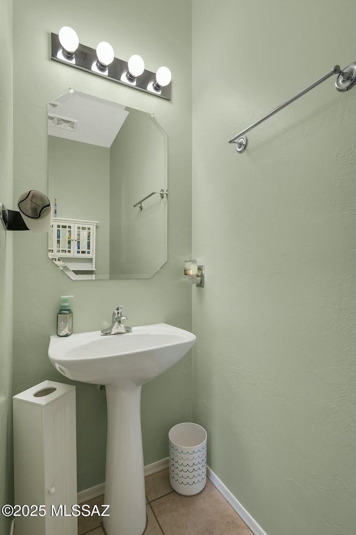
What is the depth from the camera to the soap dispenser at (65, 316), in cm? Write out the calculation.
Edges: (64, 295), (64, 337)
True size across the line of sight ~ 18.6 cm
Apparent size = 337 - 295 = 42 px
Focal length ~ 270 px
Distance = focal length * true size / apparent size = 270 * 18.6 / 42 = 119.6 cm
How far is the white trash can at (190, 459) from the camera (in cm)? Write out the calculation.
Edges: (187, 422), (187, 496)
True size across the line of sight ~ 36.2 cm
Apparent size = 496 - 422 = 74 px
Distance = focal length * true size / apparent size = 270 * 36.2 / 74 = 132.1 cm
